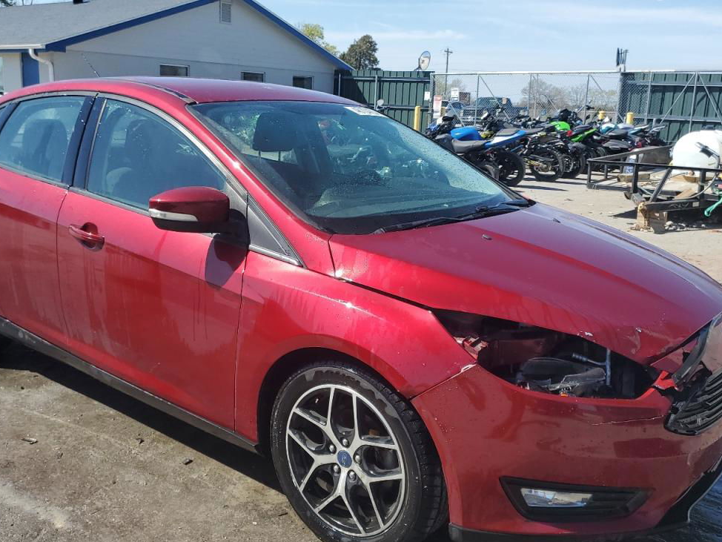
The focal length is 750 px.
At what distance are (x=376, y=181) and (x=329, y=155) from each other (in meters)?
0.26

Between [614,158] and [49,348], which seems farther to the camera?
[614,158]

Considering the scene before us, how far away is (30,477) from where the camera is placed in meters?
3.30

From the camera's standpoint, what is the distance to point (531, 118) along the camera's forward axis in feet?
68.0

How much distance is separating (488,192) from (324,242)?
130 cm

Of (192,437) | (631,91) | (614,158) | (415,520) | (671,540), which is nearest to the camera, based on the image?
(415,520)

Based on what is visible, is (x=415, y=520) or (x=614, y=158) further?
(x=614, y=158)

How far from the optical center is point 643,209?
10.2m

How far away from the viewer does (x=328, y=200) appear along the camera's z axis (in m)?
3.05

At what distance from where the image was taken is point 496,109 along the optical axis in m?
24.3

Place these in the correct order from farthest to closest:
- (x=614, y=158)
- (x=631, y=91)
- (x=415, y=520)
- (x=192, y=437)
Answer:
(x=631, y=91), (x=614, y=158), (x=192, y=437), (x=415, y=520)

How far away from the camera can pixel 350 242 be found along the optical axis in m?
2.73

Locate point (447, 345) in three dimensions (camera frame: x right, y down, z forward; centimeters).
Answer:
(28, 24, 242)

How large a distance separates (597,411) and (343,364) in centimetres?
85

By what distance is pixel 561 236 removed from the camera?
3169mm

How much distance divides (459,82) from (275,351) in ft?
80.4

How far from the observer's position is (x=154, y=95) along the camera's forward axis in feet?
11.4

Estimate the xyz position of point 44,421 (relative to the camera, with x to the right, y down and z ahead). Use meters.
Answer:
(-1.65, 0.79, 3.85)

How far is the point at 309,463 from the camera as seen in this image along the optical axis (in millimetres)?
2866

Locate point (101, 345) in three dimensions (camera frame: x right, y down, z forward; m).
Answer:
(-1.23, 0.35, 3.50)

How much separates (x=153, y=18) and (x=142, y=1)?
3.19 m

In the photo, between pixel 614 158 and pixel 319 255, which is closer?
pixel 319 255

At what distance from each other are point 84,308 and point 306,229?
4.43 feet
